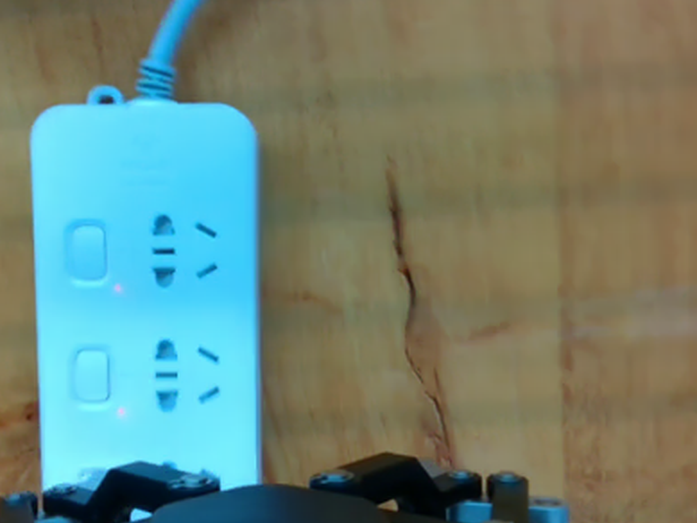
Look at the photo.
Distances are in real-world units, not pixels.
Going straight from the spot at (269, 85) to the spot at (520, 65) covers 0.090 m.
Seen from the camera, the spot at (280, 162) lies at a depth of 0.293 m.
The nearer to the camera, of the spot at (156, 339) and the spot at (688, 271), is the spot at (156, 339).
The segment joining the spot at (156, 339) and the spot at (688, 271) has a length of 0.192 m.
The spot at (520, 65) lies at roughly 0.296 m from the camera.
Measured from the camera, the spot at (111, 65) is 0.286 m away.
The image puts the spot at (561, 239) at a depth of 0.303 m.
